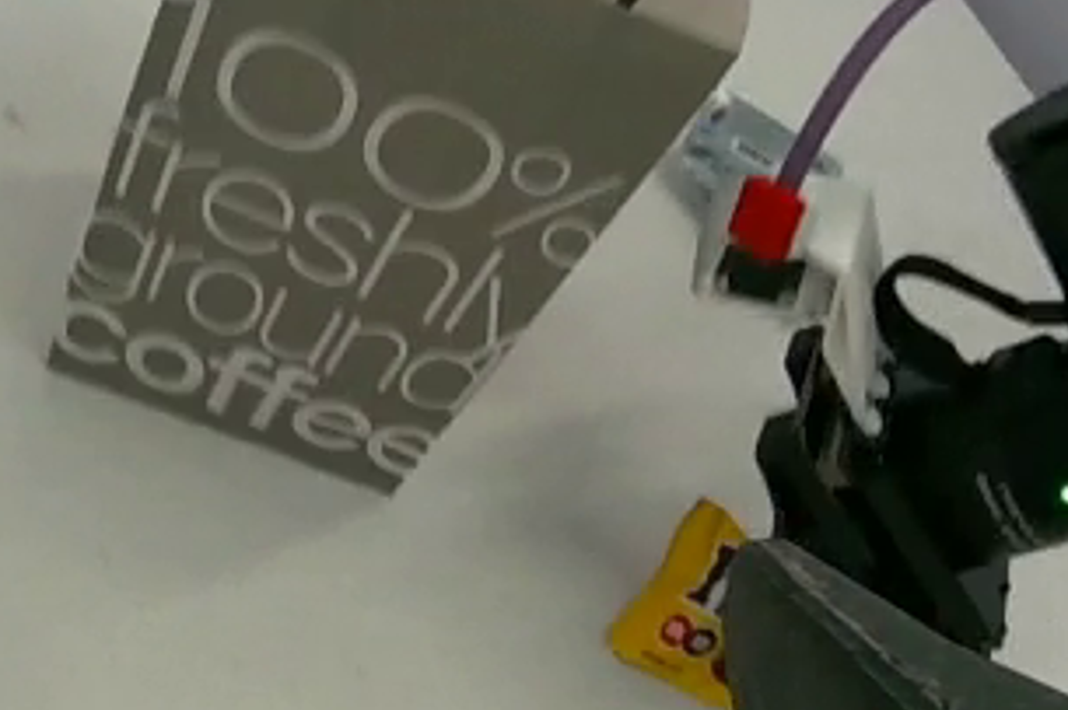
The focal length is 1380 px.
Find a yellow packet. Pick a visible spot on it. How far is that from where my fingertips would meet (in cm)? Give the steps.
Where the fingertips would meet: at (340, 567), depth ~ 14.9 cm
Yellow packet: at (670, 627), depth ~ 46.8 cm
Ahead = object depth - fingertip depth = 46.8 - 14.9 = 31.9 cm
Right of the fingertips ~ 10.1 cm
Down from the fingertips ~ 5.7 cm
Total distance = sqrt(ahead**2 + right**2 + down**2) = sqrt(31.9**2 + 10.1**2 + 5.7**2) = 33.9 cm
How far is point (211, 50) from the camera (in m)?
0.346
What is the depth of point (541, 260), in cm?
37.1
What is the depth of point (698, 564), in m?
0.476
